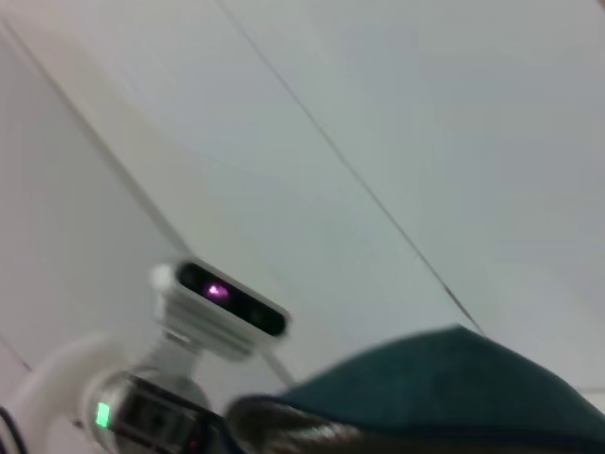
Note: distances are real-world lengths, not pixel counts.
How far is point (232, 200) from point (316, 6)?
456mm

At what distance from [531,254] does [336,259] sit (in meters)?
0.348

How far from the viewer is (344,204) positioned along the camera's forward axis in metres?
0.865

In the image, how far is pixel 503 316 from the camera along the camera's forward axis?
757mm

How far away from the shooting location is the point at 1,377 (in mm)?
1530

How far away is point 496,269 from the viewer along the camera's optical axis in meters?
0.717

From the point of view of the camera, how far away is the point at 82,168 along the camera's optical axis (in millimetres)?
1618

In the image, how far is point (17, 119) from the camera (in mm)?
1604

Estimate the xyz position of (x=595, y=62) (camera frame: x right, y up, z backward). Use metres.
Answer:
(0.192, 0.107, -0.486)

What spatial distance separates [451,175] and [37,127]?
1164 millimetres

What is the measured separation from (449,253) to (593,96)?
285 mm

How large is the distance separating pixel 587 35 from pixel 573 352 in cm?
34.0

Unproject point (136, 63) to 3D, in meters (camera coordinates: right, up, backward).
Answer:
(-0.223, 0.220, -1.043)

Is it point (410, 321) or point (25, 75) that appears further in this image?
point (25, 75)

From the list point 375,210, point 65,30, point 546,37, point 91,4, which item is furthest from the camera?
point 65,30

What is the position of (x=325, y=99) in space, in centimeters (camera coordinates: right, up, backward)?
(2.3, 12.8, -76.1)

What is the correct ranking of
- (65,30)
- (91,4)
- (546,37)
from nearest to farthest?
1. (546,37)
2. (91,4)
3. (65,30)

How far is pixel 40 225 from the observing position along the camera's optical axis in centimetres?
158.6

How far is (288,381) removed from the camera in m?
1.633

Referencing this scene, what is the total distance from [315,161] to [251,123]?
108mm

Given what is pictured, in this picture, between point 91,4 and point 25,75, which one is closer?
point 91,4

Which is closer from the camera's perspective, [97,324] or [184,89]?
[184,89]

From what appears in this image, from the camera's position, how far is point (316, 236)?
96.6 cm
